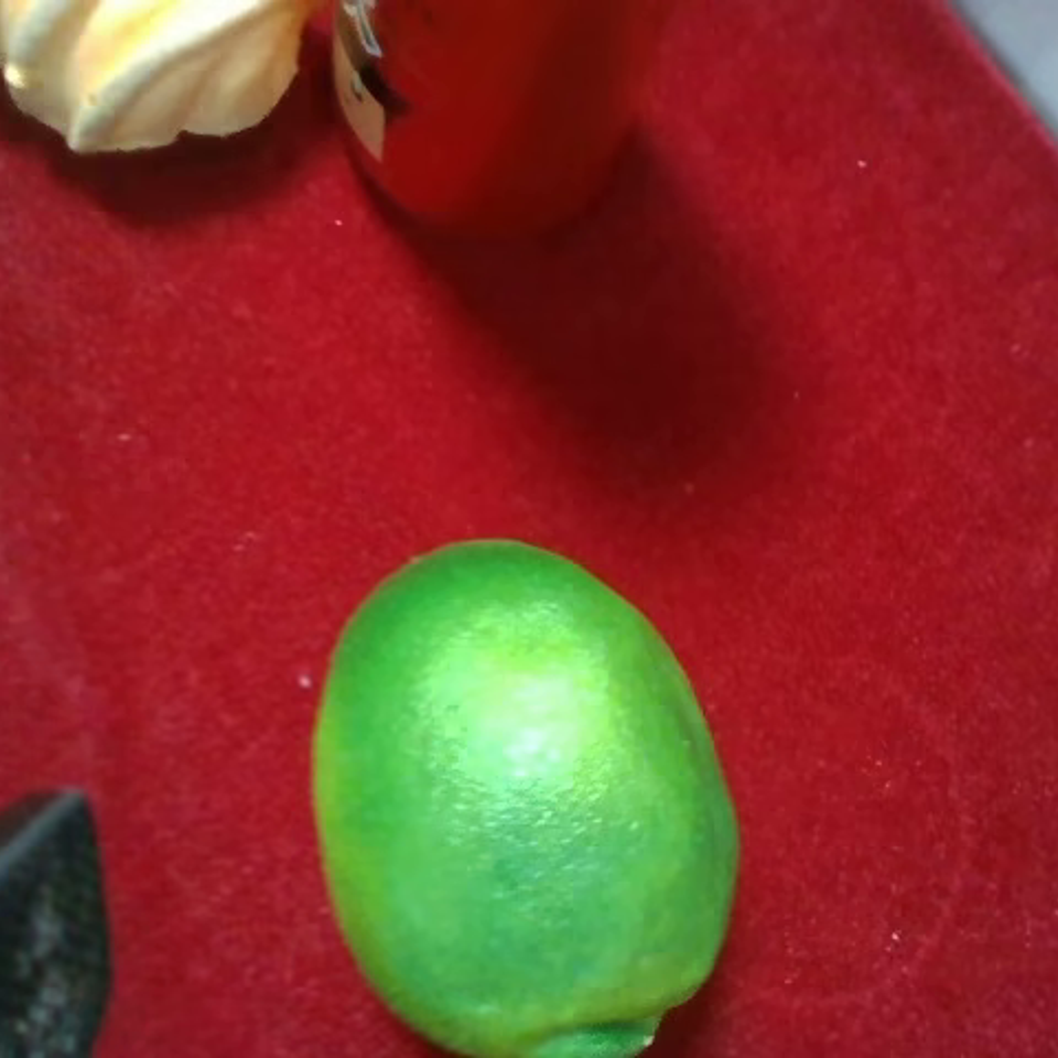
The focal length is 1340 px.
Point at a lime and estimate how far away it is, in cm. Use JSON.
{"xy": [523, 796], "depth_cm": 18.4}
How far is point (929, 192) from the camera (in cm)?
28.9
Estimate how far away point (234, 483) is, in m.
0.248
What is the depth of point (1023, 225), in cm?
29.1
